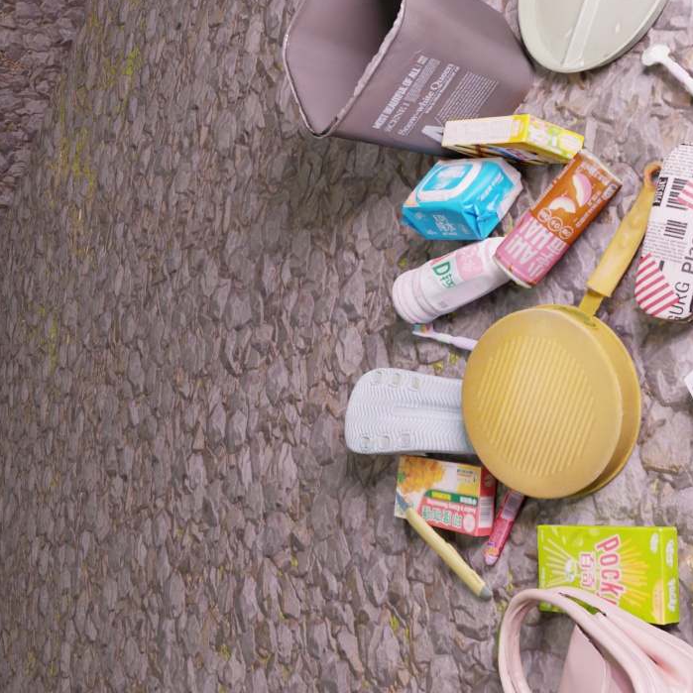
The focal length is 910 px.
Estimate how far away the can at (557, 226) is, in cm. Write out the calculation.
Endpoints: (603, 164), (508, 275)
True size: about 15.1 cm
Apparent size = sqrt((603 - 508)^2 + (275 - 164)^2) = 146 px
Depth = focal length * true size / apparent size = 910 * 15.1 / 146 = 94.1 cm
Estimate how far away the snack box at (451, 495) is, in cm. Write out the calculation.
Endpoints: (396, 488), (494, 504)
True size: about 11.7 cm
Apparent size = sqrt((494 - 396)^2 + (504 - 488)^2) = 99 px
Depth = focal length * true size / apparent size = 910 * 11.7 / 99 = 107.5 cm
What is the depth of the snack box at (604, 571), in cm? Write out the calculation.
Endpoints: (538, 574), (678, 574)
True size: about 13.4 cm
Apparent size = 678 - 538 = 140 px
Depth = focal length * true size / apparent size = 910 * 13.4 / 140 = 87.1 cm
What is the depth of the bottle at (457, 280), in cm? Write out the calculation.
Endpoints: (390, 293), (503, 240)
True size: about 14.5 cm
Apparent size = sqrt((503 - 390)^2 + (293 - 240)^2) = 125 px
Depth = focal length * true size / apparent size = 910 * 14.5 / 125 = 105.6 cm
